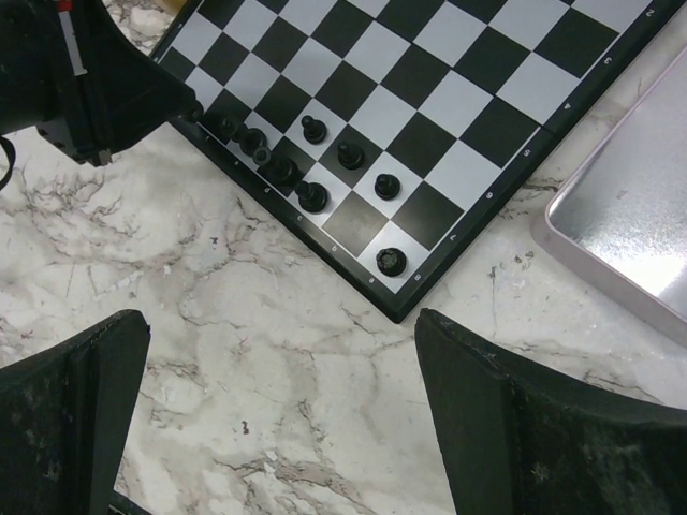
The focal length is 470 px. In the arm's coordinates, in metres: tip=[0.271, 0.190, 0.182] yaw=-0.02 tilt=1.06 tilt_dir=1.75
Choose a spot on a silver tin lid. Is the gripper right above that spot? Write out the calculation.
Silver tin lid: at (664, 215)
Spot straight below the gripper: (375, 325)
Gap right in the image ≈ 0.164 m
Gap up in the image ≈ 0.058 m
Image right, in the arm's axes = (cos(yaw), sin(yaw)) = (cos(-0.02), sin(-0.02)) = (1.000, -0.020)
Image up, in the arm's axes = (-sin(yaw), cos(yaw)) = (0.020, 1.000)
Move = gap right * image right + gap up * image up = 0.164 * (1.000, -0.020) + 0.058 * (0.020, 1.000) = (0.165, 0.055) m
Goal = tip + move = (0.271, 0.190) + (0.165, 0.055) = (0.436, 0.245) m
Distance to move = sqrt(0.165^2 + 0.055^2) = 0.174 m
Lined up (within 0.02 m)? 0.174 >= 0.02, so no
